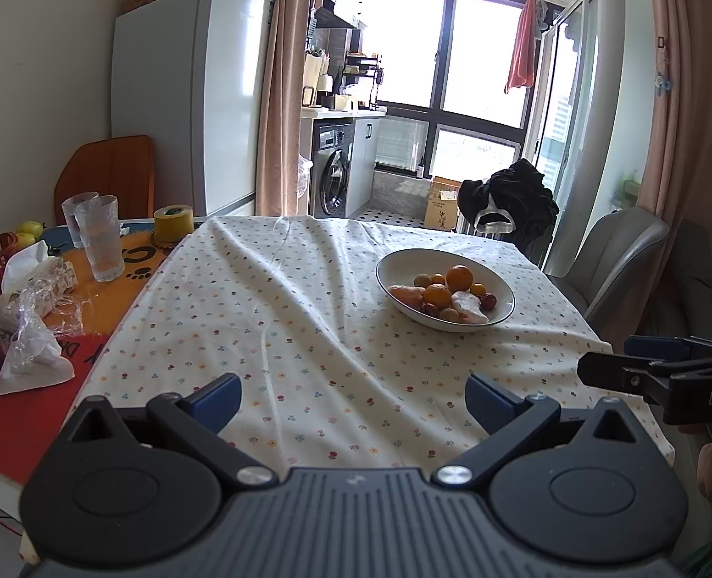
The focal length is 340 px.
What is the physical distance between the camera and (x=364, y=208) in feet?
9.772

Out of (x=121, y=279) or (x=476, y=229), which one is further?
(x=476, y=229)

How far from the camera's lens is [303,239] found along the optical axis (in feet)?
2.042

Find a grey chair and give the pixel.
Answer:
(611, 260)

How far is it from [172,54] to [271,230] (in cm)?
81.5

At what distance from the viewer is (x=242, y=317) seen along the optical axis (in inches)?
15.94

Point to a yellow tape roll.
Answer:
(173, 223)

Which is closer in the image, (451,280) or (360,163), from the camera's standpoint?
(451,280)

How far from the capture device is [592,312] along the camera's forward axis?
0.950 meters

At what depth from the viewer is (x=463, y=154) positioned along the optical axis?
275.1 cm

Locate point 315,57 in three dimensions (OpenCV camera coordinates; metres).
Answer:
(-0.218, -1.253, 1.531)

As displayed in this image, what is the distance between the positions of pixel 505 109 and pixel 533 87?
1.079 ft

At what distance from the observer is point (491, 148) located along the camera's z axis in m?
2.635

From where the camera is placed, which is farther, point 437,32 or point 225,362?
point 437,32

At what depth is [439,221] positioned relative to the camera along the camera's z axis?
2611 millimetres

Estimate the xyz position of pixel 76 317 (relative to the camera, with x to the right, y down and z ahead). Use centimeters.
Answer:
(-38.1, 3.7, 34.8)

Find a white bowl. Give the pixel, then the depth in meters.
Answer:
(501, 283), 0.489 meters

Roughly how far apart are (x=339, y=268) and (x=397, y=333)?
0.161m

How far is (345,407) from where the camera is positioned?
1.027 feet

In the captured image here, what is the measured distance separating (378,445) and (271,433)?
0.311ft
